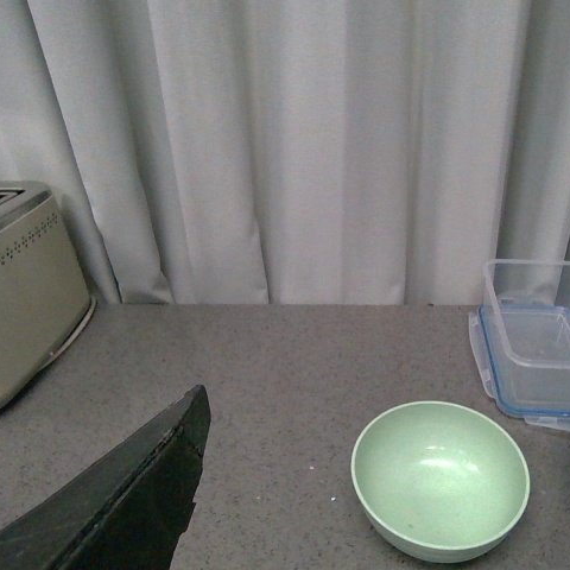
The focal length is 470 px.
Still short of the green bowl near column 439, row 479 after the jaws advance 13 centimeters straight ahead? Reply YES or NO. YES
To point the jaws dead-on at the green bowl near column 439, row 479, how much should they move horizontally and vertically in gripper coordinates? 6.4 centimeters to the right / 27.8 centimeters down
